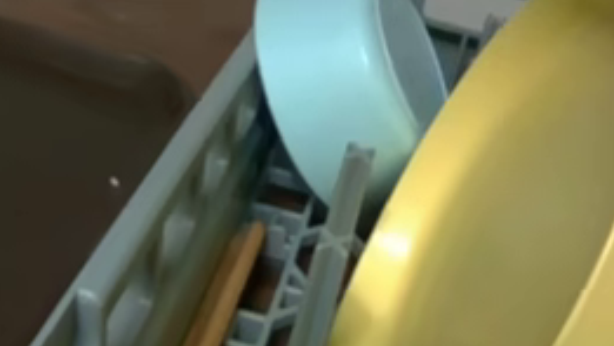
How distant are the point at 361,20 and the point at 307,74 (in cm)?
3.2

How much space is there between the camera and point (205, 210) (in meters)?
0.28

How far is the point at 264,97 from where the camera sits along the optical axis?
0.34 m

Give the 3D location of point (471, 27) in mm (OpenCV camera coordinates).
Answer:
(106, -94, 480)

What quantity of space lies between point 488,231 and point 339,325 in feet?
0.21

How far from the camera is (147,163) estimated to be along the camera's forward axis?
402 millimetres

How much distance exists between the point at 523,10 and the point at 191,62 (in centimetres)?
28.0

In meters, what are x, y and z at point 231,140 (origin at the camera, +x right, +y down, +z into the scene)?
(-0.029, -0.014, 0.306)

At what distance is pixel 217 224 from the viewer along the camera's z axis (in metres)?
0.30

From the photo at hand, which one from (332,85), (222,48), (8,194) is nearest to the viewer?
(332,85)

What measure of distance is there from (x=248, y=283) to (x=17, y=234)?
0.10 meters

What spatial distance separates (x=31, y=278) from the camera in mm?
326

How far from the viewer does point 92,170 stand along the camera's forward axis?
15.32 inches

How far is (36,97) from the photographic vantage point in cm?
43.2

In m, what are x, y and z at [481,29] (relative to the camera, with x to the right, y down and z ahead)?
(0.111, -0.091, 0.475)

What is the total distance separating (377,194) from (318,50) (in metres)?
0.06

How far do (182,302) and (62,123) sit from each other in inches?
7.28

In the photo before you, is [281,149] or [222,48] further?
[222,48]

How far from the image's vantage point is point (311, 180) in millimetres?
317

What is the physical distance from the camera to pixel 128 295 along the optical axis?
0.771 feet

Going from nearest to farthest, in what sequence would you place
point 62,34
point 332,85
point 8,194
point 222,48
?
1. point 332,85
2. point 8,194
3. point 62,34
4. point 222,48
